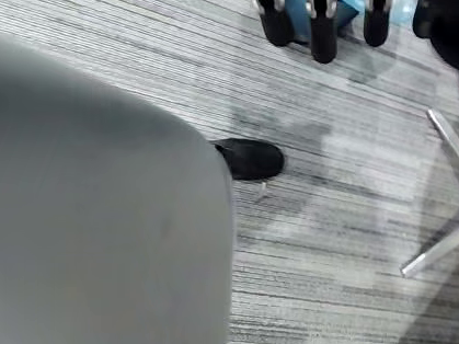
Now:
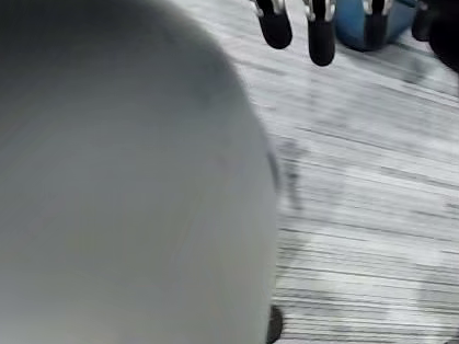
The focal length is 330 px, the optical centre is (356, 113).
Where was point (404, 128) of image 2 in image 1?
[345, 133]
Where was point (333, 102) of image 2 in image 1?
[261, 100]
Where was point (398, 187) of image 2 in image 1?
[332, 199]
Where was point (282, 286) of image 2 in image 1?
hidden
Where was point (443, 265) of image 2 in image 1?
[378, 287]
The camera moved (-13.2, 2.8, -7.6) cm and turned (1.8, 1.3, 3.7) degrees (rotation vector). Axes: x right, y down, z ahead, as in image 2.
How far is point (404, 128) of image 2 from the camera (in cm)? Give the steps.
In image 1: (345, 133)
Lens distortion: small
Corrected for the turn = (345, 133) rotated by (-1.8, -1.3, -3.7) degrees = (339, 144)
Shift in x = 339 - 404 = -65 px
Pixels from centre = 339 - 356 = -17 px
Depth = (focal length * move right - pixels from centre * move ahead) / shift = (330 * (-13.2) - (-17) * (-7.6)) / (-65) = (-4356 - 129.2) / (-65) = -4485.2 / (-65) = 69.0 cm
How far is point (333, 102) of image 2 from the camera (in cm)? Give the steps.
In image 1: (261, 100)
Lens distortion: small
Corrected for the turn = (261, 100) rotated by (-1.8, -1.3, -3.7) degrees = (253, 117)
Shift in x = 253 - 333 = -80 px
Pixels from centre = 253 - 356 = -103 px
Depth = (focal length * move right - pixels from centre * move ahead) / shift = (330 * (-13.2) - (-103) * (-7.6)) / (-80) = (-4356 - 782.8) / (-80) = -5138.8 / (-80) = 64.2 cm
